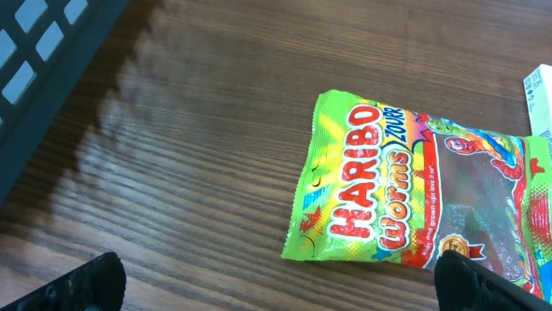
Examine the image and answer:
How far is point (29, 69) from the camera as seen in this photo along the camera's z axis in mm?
189

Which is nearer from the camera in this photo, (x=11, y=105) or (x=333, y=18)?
(x=11, y=105)

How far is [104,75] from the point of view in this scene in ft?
0.835

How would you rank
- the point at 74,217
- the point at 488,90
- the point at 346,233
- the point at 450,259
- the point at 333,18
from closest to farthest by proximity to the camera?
1. the point at 450,259
2. the point at 346,233
3. the point at 74,217
4. the point at 488,90
5. the point at 333,18

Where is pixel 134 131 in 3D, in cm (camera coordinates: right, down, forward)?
(-10.7, -1.8, 23.1)

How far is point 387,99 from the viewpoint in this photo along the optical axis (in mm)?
264

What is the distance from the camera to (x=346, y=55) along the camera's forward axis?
287 millimetres

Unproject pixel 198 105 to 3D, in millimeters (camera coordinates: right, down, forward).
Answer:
(-62, -41, 247)

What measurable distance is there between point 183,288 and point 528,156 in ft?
0.847

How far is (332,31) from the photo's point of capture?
30.2 centimetres

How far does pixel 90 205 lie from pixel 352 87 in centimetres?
22.3

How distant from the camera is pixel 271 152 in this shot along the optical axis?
0.230m

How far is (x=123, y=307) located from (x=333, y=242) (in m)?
0.128

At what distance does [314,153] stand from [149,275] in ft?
0.445

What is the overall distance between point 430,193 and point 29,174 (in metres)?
0.264

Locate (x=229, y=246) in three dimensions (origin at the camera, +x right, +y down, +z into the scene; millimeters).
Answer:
(-30, 59, 195)

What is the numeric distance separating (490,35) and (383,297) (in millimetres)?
301

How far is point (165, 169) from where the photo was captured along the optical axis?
21.8 cm

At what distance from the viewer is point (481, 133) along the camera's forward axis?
214 millimetres

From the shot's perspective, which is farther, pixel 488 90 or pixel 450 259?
pixel 488 90

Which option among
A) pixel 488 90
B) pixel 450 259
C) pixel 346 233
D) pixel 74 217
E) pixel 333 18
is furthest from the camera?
pixel 333 18

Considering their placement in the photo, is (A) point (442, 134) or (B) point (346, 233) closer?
(B) point (346, 233)

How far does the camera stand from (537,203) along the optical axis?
20.5 cm
